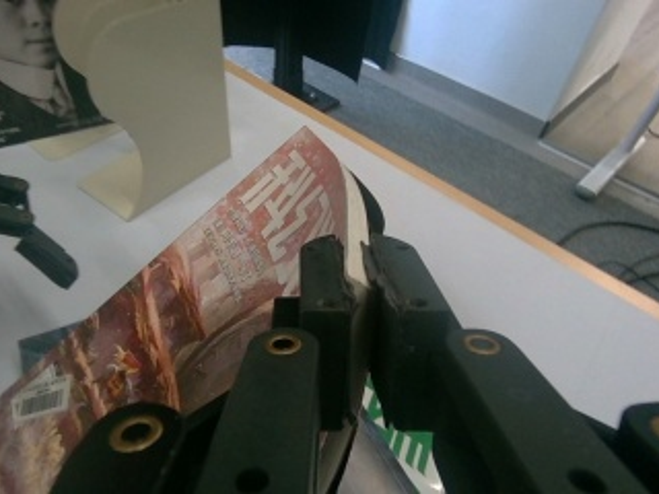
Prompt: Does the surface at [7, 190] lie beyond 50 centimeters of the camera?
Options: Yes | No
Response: No

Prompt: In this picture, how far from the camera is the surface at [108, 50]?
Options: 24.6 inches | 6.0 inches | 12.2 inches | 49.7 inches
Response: 12.2 inches

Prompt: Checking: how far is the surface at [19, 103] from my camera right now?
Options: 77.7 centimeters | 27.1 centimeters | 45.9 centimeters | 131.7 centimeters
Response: 45.9 centimeters

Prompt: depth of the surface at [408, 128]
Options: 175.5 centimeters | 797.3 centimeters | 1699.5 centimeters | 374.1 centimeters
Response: 175.5 centimeters

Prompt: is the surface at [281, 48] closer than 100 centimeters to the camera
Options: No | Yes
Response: No

